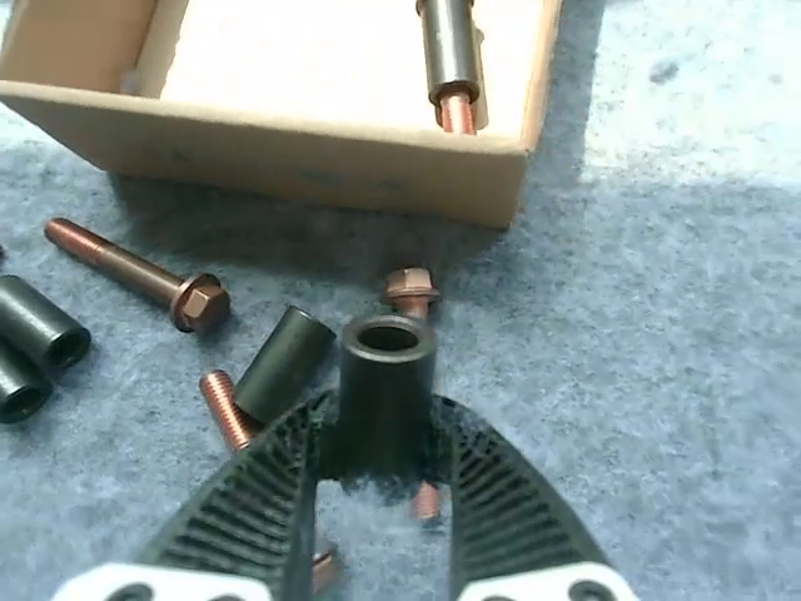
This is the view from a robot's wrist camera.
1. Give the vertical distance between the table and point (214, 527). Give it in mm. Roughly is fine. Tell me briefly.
Its height is 99 mm.
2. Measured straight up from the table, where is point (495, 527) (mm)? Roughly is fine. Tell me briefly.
Its height is 92 mm.
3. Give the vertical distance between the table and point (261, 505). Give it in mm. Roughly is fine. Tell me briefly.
It's 94 mm up.
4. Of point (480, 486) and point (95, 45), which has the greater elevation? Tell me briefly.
It's point (480, 486).
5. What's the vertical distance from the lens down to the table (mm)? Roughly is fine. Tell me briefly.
The camera is at 183 mm.
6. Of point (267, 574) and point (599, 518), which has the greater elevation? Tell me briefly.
Point (267, 574) is higher.
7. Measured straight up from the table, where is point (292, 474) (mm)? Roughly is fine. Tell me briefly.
Its height is 87 mm.
